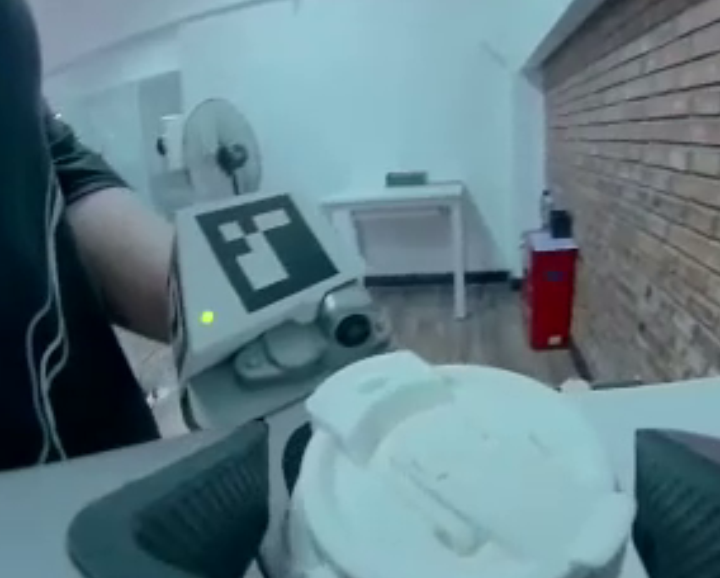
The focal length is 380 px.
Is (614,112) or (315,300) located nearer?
(315,300)

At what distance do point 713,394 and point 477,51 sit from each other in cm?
238.3

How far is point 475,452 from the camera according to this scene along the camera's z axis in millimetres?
99

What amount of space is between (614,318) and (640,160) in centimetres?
53.6

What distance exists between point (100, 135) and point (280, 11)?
1.980m

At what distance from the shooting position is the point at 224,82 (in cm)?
254.0

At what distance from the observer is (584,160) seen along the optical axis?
129.4cm

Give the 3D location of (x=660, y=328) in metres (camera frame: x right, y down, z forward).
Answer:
(0.736, 0.122, 0.769)

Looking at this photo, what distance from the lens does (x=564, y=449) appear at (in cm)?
9.3

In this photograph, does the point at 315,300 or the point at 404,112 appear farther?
the point at 404,112

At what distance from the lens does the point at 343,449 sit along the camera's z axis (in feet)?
0.352

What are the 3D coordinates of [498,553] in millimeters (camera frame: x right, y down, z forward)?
(28, 61, 75)

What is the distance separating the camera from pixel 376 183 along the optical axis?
2516mm

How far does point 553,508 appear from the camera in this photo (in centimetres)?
8.0

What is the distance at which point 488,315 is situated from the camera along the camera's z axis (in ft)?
7.034

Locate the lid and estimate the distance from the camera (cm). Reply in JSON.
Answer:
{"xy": [447, 505], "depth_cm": 8.8}

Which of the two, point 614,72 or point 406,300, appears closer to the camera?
point 614,72

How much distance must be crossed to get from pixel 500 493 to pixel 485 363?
5.739 feet
